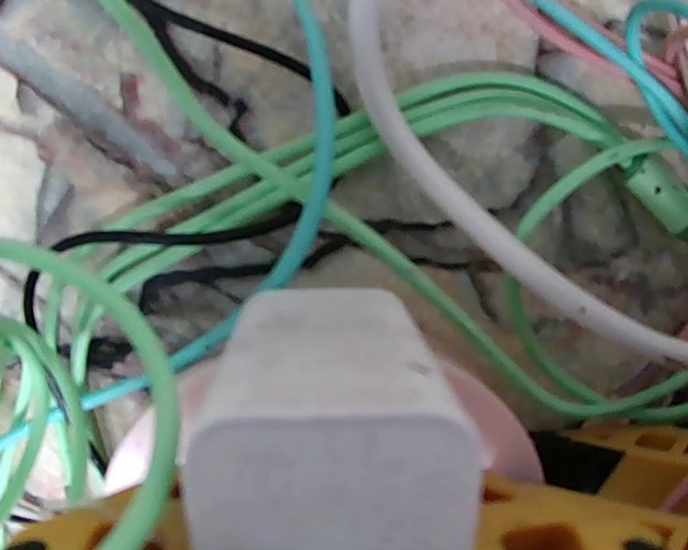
[request] Which one is closer to the lens, the spot at pixel (273, 307) or the spot at pixel (547, 373), in this image?
[reply] spot at pixel (273, 307)
[request] Work out how far the spot at pixel (583, 400) is from the camera's viewpoint. In inches, please. Leave out the unit.
[reply] 6.0
[request] Report the depth value at the spot at pixel (597, 173). In inches, please. Leave out the unit.
[reply] 5.7
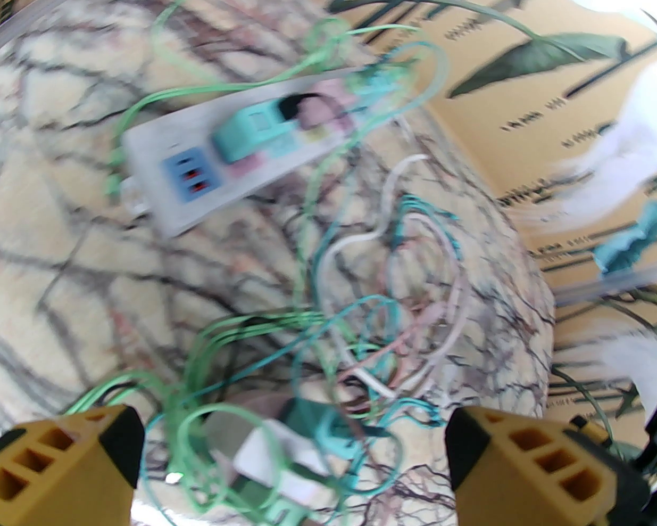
[request] Which one is closer to the lens, the spot at pixel (424, 462) or the spot at pixel (339, 82), in this image?
[reply] spot at pixel (339, 82)
[request] Work out how far the spot at pixel (130, 213) is from the camera's viewpoint. In inches, please. Leave out the unit.
[reply] 8.4
[request] Report the depth value at the spot at pixel (555, 182). In inches, please. Leave out the unit.
[reply] 22.5
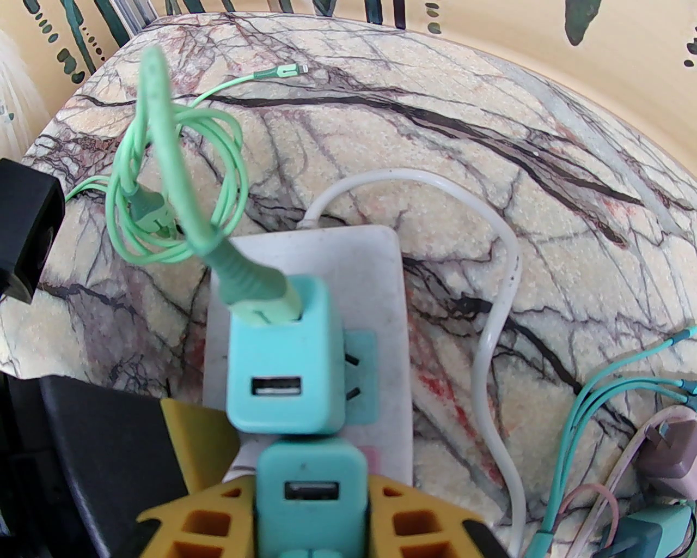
[request] Which one is closer to the lens, the spot at pixel (509, 256) or the spot at pixel (44, 431), in this image?
[reply] spot at pixel (44, 431)
[request] Work out how far the spot at pixel (297, 98) is from the camera's viewpoint. In inches, please. Leave out the unit.
[reply] 8.7
[request] Report the depth value at the spot at pixel (391, 170). In inches, please. Leave out the unit.
[reply] 7.4
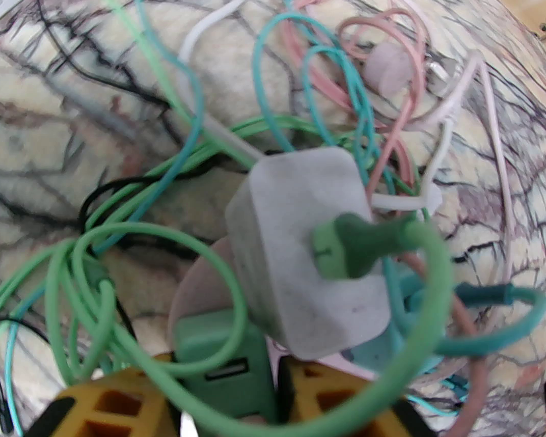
[request] Which one is closer to the lens, the spot at pixel (319, 348) or the spot at pixel (241, 3), in this image?
[reply] spot at pixel (319, 348)
[request] Work out how far the spot at pixel (146, 291) is from the camera's viewpoint. In inches, please. Leave out the unit.
[reply] 5.9
[request] Report the depth value at the spot at pixel (325, 162). In inches, please. Leave out the unit.
[reply] 3.5
